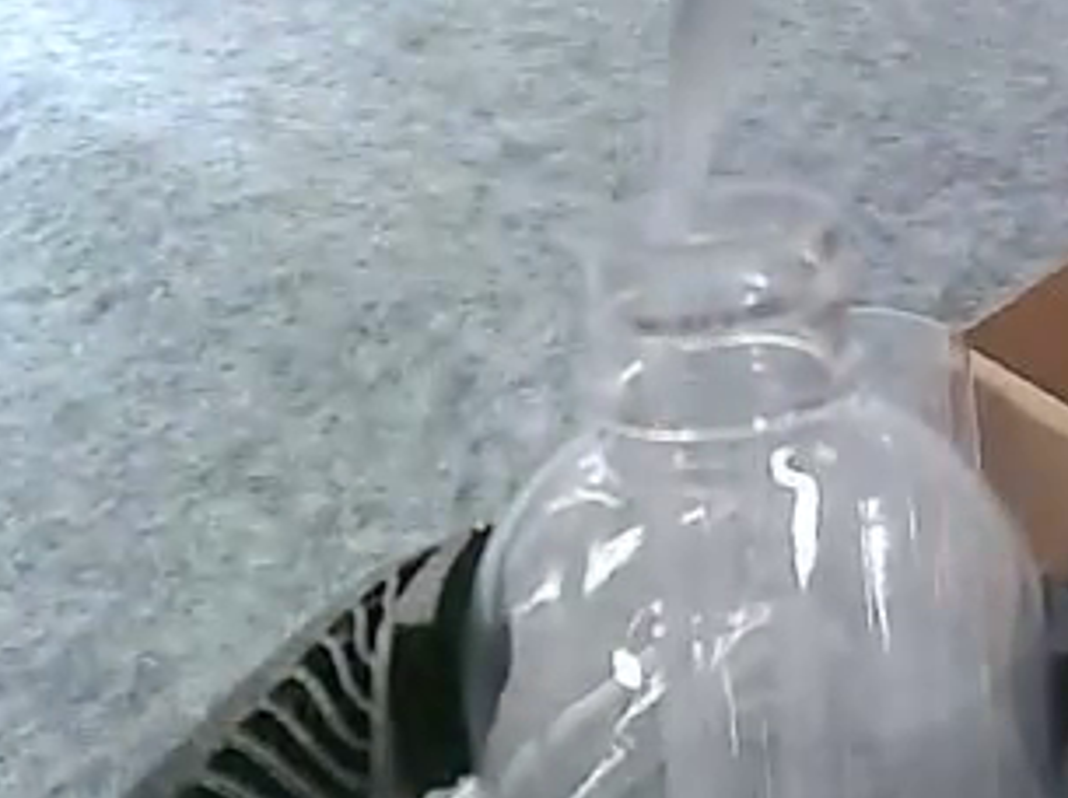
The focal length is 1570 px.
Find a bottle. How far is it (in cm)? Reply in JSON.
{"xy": [761, 666], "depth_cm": 11.0}
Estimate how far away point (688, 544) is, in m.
0.114
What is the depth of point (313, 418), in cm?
38.1
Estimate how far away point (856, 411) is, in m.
0.118
